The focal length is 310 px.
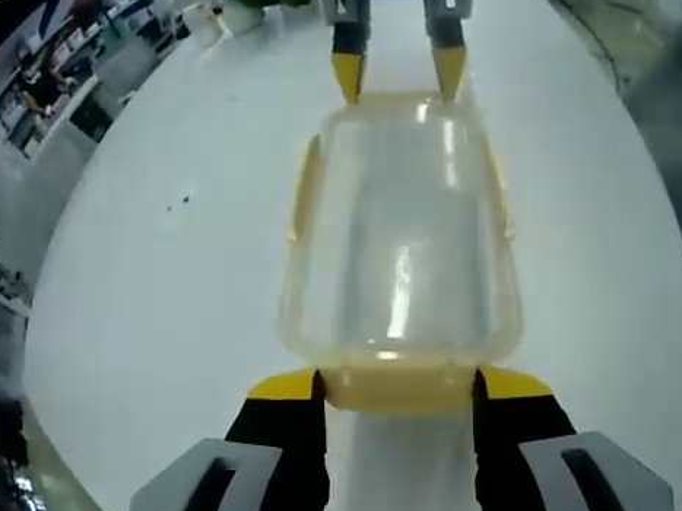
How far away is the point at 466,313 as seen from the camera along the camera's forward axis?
0.612ft

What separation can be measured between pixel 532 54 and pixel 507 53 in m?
0.041

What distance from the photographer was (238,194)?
0.354 meters

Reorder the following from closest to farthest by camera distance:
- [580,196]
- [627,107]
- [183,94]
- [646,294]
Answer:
[646,294] < [580,196] < [627,107] < [183,94]

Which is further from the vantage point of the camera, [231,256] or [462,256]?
[231,256]

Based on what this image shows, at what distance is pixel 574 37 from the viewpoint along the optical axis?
0.321 metres

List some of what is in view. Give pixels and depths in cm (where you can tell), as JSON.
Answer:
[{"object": "white table", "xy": [168, 283], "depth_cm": 33.5}, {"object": "side latches", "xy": [304, 181]}, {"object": "clear plastic food container", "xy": [399, 238]}]

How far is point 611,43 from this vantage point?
120.2cm

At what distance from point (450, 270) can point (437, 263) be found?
10 mm

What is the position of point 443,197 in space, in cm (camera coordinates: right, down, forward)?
(7.5, -4.2, 21.7)

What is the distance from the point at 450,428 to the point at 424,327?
8.4 cm

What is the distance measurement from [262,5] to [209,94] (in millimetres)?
271

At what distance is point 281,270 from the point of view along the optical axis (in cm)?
29.2

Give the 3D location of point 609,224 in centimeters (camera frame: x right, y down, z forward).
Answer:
(24.5, -2.3, 20.6)

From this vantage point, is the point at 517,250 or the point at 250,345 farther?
the point at 250,345

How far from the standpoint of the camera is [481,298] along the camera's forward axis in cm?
18.8

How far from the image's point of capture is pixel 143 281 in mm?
353

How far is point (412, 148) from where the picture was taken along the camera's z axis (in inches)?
9.09
